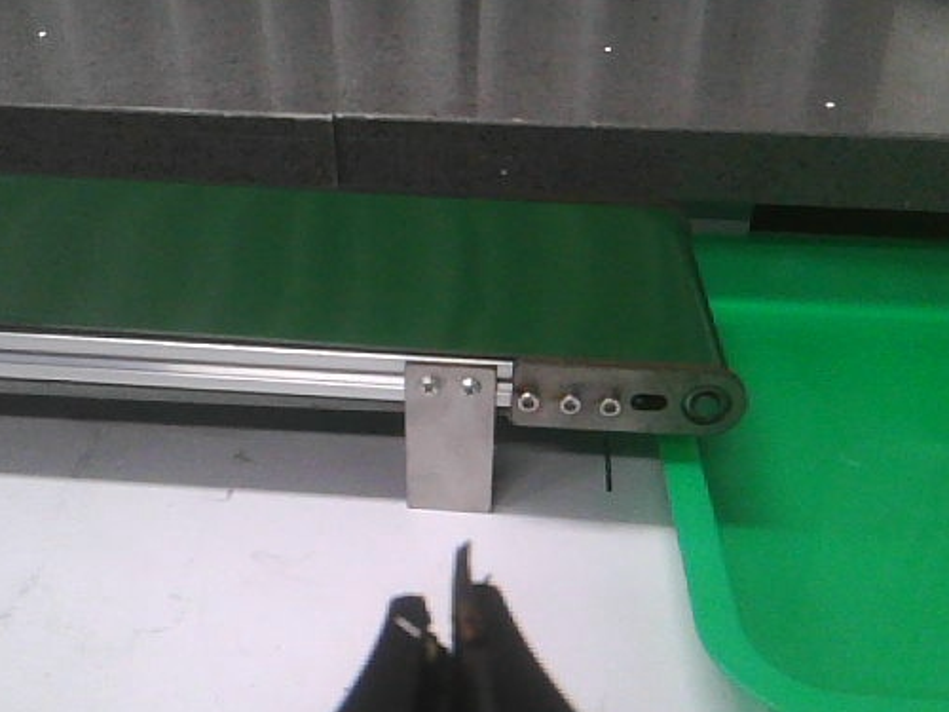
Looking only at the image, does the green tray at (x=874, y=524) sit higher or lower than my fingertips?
The green tray at (x=874, y=524) is higher in the image.
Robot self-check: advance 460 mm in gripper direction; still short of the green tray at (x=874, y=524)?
nope
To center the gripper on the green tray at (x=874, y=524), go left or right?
Right, as far as I can tell.
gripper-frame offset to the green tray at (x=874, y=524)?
The gripper should go 166 mm to the right, 99 mm down and 228 mm forward.
